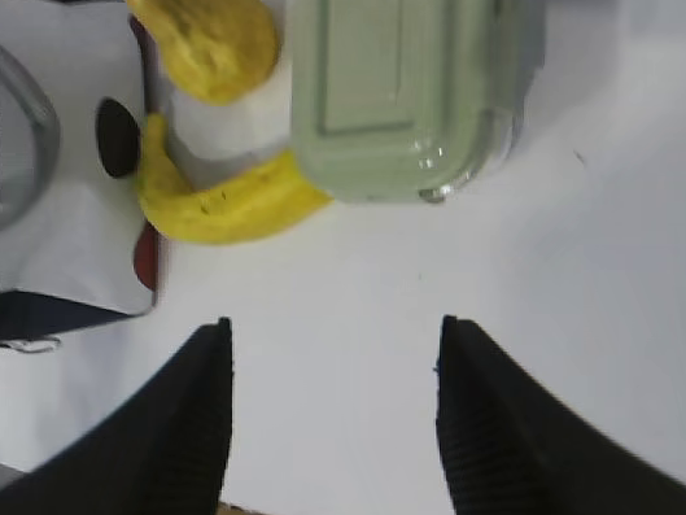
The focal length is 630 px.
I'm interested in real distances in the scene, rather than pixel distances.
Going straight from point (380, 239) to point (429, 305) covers 4.4 centimetres.
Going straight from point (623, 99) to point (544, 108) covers 3.2 centimetres.
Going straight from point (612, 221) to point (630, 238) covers 1.0 centimetres.
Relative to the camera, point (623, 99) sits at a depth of 25.1 centimetres.
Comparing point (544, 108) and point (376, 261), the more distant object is point (376, 261).
